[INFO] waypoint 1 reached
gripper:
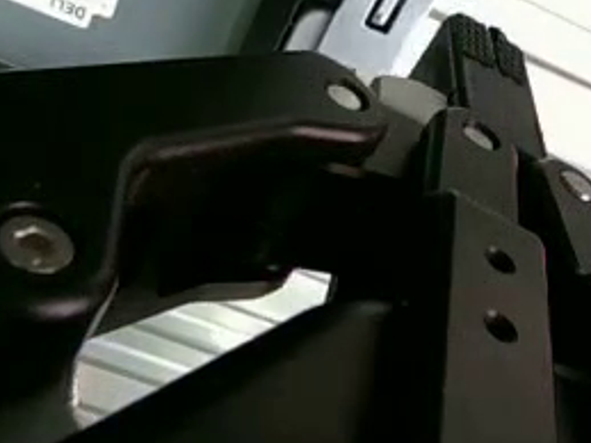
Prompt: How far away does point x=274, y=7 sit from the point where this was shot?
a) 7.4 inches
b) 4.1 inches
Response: a) 7.4 inches

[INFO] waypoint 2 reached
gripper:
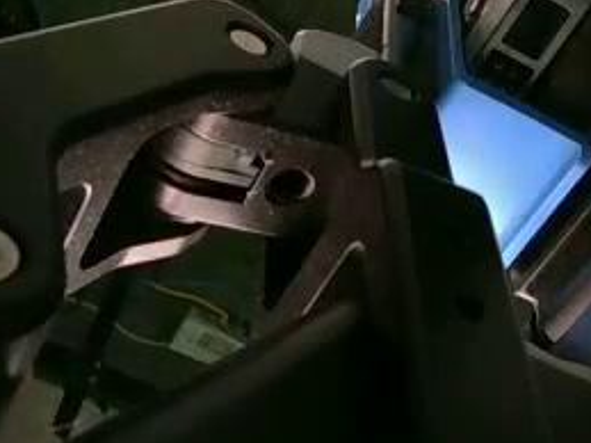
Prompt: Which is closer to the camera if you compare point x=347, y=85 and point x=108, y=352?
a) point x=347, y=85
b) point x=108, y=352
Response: a) point x=347, y=85

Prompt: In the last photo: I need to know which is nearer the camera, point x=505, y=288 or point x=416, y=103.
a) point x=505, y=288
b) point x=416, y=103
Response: a) point x=505, y=288

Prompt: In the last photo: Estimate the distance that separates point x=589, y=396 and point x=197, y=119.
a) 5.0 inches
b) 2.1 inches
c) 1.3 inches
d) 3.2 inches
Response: b) 2.1 inches

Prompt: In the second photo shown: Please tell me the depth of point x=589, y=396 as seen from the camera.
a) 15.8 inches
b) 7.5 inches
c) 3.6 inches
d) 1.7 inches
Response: c) 3.6 inches

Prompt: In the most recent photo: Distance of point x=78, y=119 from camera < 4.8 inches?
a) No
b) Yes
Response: b) Yes

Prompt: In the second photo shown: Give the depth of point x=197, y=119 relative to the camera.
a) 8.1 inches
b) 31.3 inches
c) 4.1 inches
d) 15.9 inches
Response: c) 4.1 inches

